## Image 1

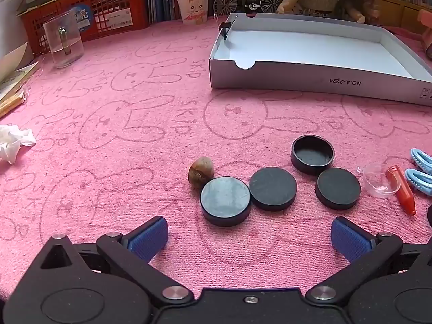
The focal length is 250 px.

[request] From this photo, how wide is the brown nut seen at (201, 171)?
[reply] 2.3 centimetres
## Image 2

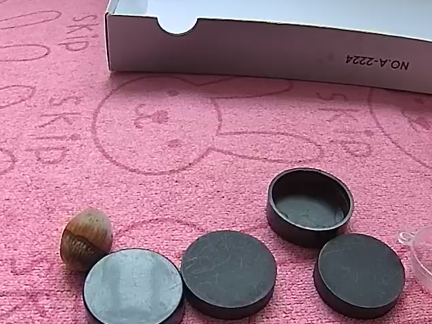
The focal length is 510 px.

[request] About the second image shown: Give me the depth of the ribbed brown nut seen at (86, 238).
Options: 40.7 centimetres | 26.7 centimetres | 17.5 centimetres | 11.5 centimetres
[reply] 17.5 centimetres
